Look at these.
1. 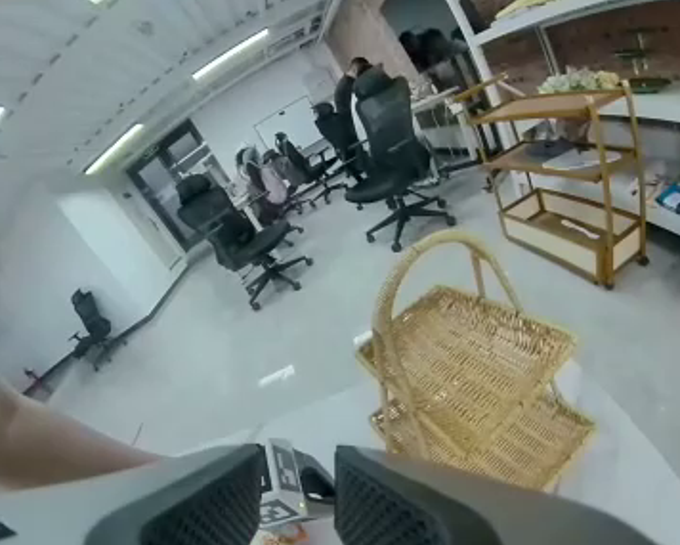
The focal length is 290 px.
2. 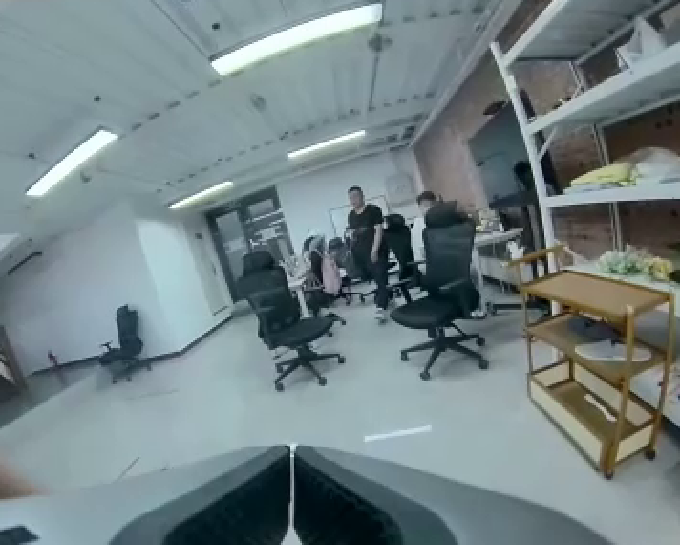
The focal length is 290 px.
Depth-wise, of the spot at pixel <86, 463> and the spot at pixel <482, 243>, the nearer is the spot at pixel <86, 463>.
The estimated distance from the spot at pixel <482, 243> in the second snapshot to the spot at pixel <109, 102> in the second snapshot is 12 feet.
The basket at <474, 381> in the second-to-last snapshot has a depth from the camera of 1 foot.
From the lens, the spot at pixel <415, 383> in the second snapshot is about 6 feet away.
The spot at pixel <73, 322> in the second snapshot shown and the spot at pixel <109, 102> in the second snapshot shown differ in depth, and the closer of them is the spot at pixel <109, 102> in the second snapshot shown.
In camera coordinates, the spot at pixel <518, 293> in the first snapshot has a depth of 4 feet.
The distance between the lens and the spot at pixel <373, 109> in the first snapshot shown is 6 feet.
